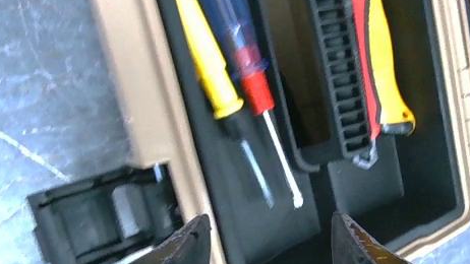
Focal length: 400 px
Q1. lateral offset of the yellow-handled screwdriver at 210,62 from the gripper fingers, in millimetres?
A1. 36 mm to the left to line up with the yellow-handled screwdriver at 210,62.

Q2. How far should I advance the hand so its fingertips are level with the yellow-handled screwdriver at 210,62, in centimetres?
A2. 11.9 cm or so.

